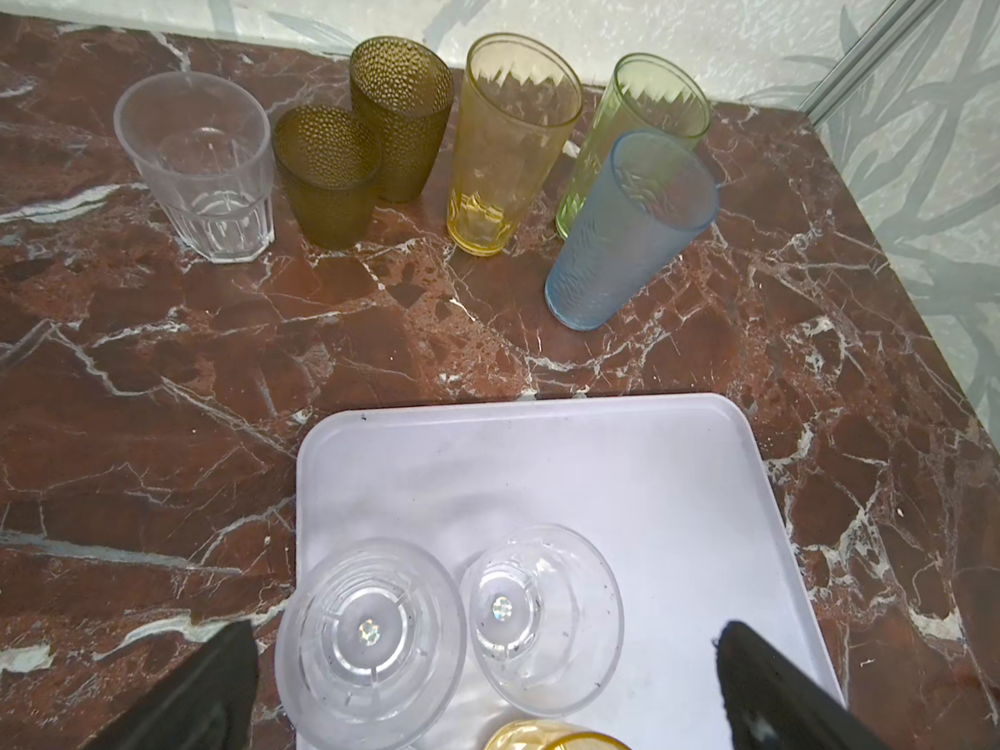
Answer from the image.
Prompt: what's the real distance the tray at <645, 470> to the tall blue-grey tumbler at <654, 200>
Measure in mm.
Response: roughly 198 millimeters

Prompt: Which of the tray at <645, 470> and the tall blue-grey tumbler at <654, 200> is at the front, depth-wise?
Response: the tall blue-grey tumbler

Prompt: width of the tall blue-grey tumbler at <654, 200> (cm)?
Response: roughly 7.1 centimeters

